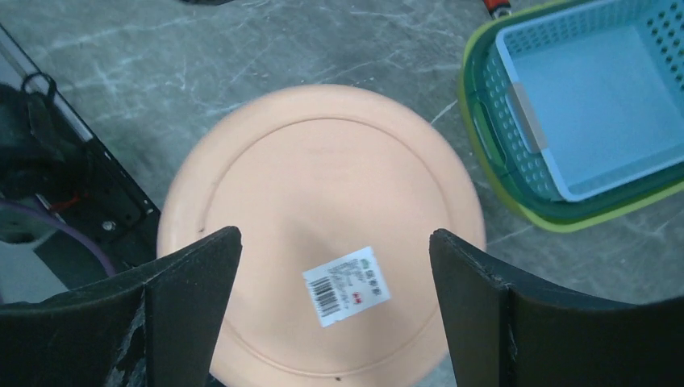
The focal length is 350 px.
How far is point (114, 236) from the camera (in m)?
0.405
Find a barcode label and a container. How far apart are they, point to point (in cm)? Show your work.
Barcode label: pixel (345, 285), depth ≈ 20.2 cm
Container: pixel (323, 186), depth ≈ 20.8 cm
Gap in the image plane ≈ 5.9 cm
Depth gap = 20.8 − 20.2 = 0.6 cm
Total distance = √(gap in the image plane² + depth gap²) = √(5.9² + 0.6²) = 5.9 cm
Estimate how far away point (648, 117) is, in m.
0.489
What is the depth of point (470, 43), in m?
0.426
